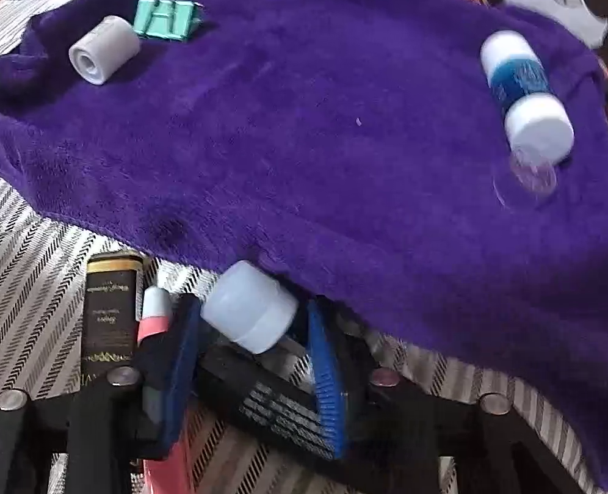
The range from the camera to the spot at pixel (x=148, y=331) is 10.9 cm.
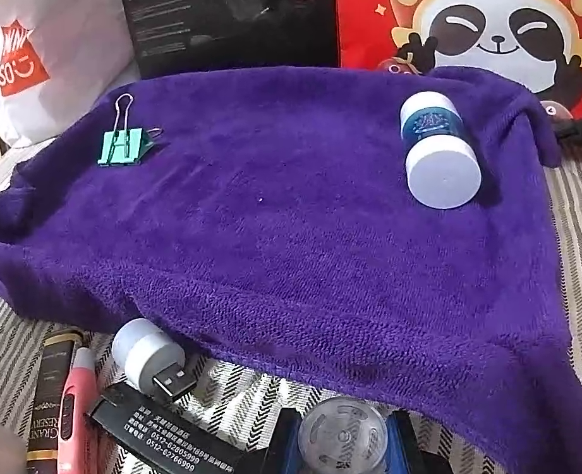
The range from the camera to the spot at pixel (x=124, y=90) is 32.0 cm.
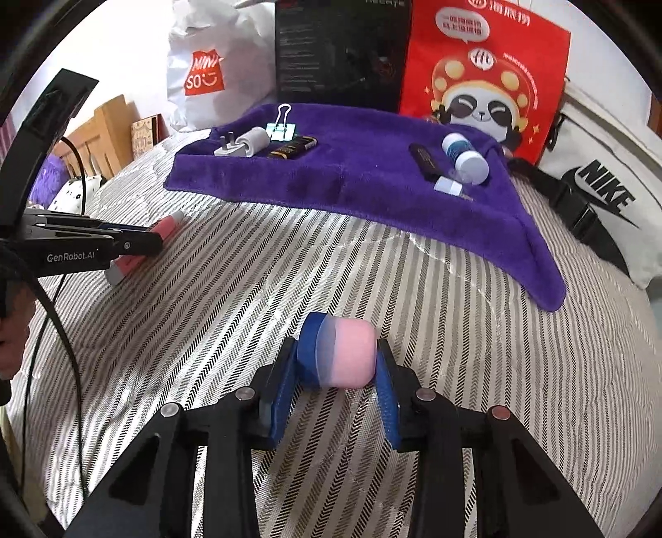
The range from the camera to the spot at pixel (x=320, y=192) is 18.2 cm.
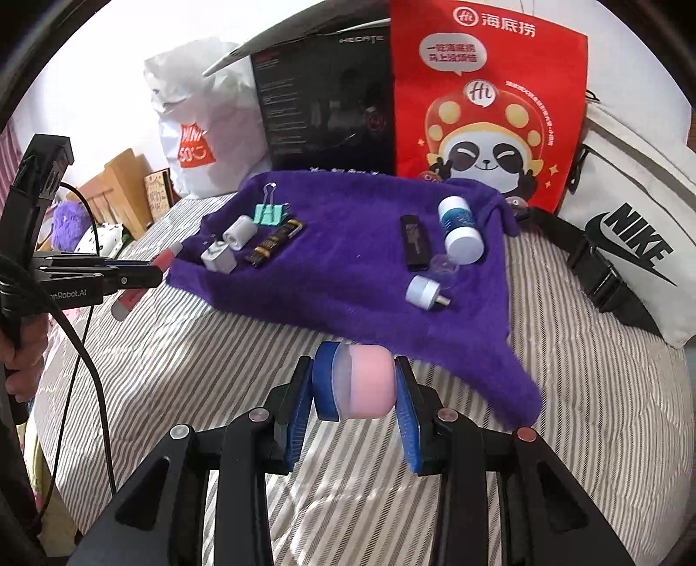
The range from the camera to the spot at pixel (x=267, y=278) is 25.5 cm.
